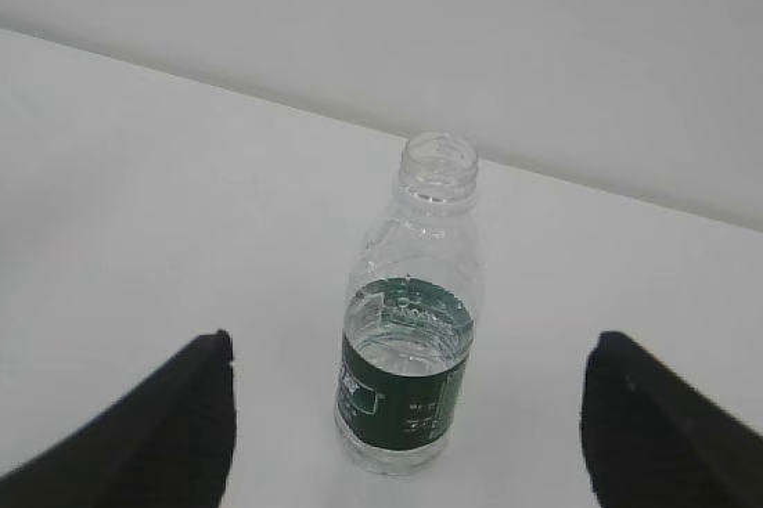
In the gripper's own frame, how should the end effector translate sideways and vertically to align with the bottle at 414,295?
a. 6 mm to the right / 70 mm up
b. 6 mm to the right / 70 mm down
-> b
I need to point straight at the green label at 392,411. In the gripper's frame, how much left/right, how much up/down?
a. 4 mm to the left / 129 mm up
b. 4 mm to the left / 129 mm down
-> b
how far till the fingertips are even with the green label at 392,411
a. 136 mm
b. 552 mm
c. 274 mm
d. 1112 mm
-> a
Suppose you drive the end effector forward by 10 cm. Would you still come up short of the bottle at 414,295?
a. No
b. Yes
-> b
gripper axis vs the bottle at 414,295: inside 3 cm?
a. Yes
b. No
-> b
